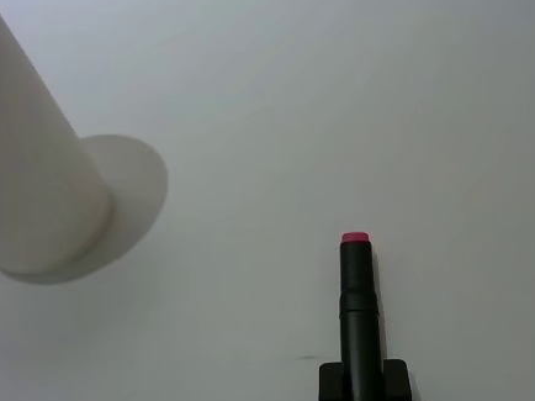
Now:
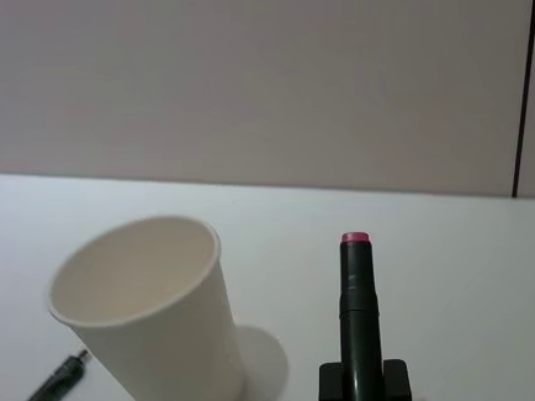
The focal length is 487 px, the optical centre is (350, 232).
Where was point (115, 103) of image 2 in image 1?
out of view
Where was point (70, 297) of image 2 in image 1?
out of view
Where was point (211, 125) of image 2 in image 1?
out of view
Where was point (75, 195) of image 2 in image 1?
out of view
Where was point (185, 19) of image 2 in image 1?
out of view
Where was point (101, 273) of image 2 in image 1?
out of view
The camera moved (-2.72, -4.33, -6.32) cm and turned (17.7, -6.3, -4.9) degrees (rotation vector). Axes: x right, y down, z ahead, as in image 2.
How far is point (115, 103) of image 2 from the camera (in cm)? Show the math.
Match in image 1: out of view, so can't triangulate
Depth ≈ 52.0 cm
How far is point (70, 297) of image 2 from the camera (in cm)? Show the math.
Match in image 1: out of view, so can't triangulate
Depth ≈ 25.6 cm
